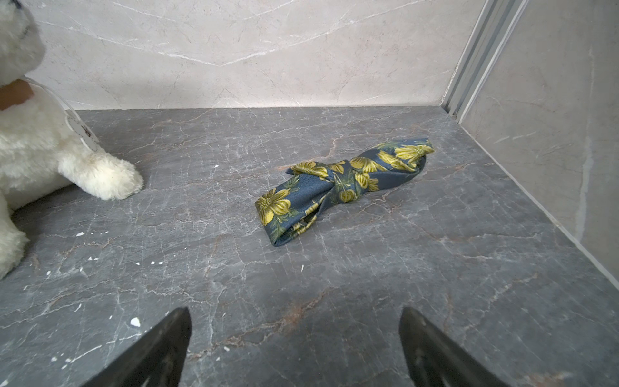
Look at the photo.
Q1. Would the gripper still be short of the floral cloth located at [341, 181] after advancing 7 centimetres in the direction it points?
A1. Yep.

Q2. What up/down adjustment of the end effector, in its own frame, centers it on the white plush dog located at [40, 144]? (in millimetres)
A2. up by 39

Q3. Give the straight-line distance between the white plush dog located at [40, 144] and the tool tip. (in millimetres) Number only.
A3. 264

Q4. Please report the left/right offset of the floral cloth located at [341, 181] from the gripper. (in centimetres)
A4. right by 4.1

